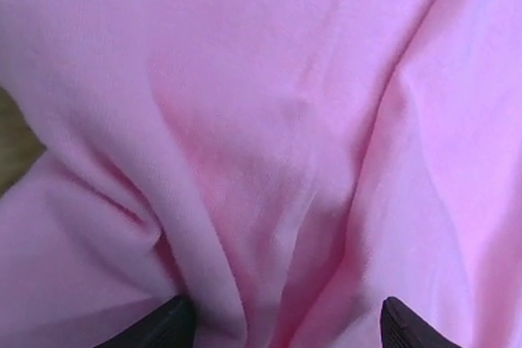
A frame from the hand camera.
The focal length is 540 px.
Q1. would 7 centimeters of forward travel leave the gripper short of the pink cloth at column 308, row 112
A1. No.

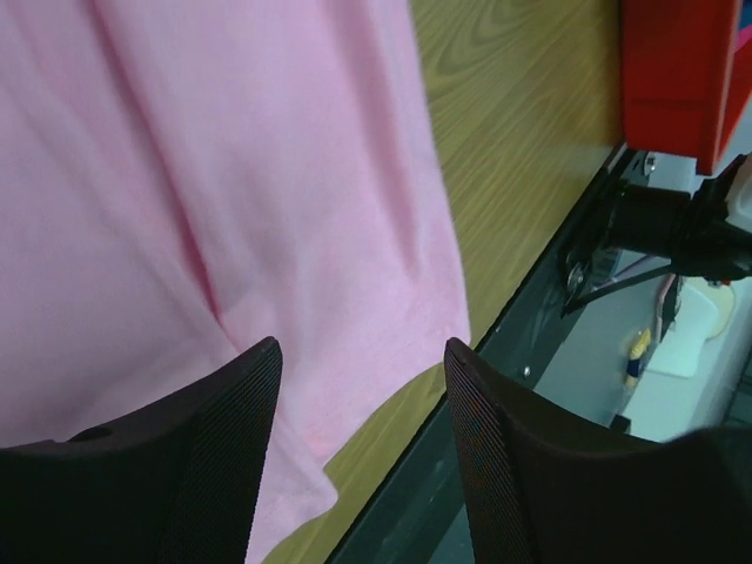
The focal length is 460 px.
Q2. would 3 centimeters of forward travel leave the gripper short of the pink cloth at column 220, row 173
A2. Yes.

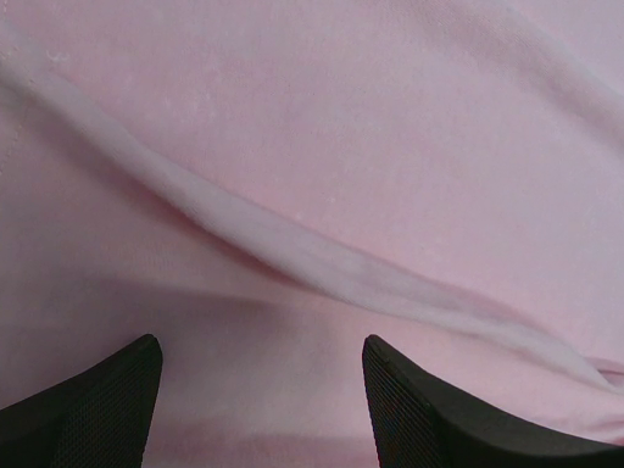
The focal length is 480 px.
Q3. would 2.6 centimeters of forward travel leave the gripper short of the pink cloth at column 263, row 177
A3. Yes.

